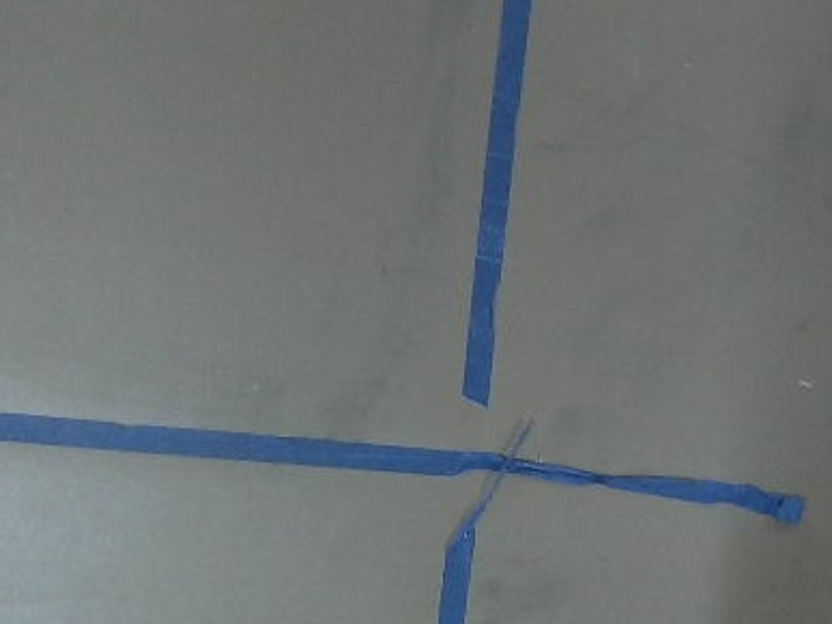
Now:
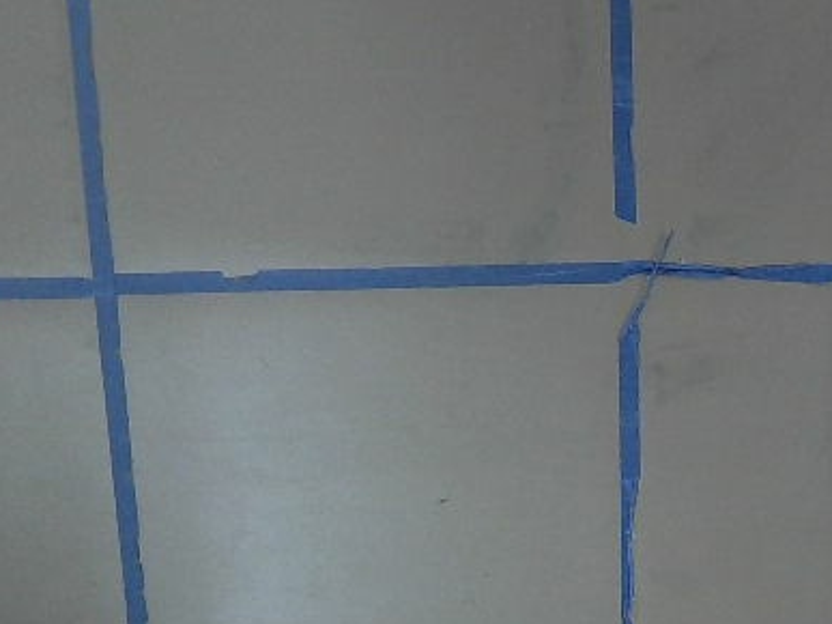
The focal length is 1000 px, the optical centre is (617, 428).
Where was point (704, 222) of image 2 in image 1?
[572, 415]
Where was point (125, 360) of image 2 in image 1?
out of view
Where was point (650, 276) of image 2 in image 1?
[497, 473]
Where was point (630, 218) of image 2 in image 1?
[481, 399]
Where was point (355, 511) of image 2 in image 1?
out of view
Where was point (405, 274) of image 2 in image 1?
[166, 435]
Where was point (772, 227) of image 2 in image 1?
[656, 430]
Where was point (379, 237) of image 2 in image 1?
[136, 383]
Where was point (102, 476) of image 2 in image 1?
out of view
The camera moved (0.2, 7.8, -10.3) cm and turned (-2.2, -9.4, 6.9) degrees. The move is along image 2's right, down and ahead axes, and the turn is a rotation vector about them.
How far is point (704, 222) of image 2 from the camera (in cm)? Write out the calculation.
Match in image 1: (572, 415)
Lens distortion: small
Without the rotation = (572, 415) rotated by (2.2, 9.4, -6.9) degrees = (733, 372)
Disparity in y = 372 - 222 = 150 px
Pixels from centre = 372 - 428 = -56 px
Depth = (focal length * move down - pixels from centre * move ahead) / disparity = (1000 * 7.8 - (-56) * (-10.3)) / 150 = (7800 - 576.8) / 150 = 7223.2 / 150 = 48.2 cm
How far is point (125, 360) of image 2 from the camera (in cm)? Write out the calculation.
Match in image 1: out of view, so can't triangulate
Estimated depth: about 47.5 cm
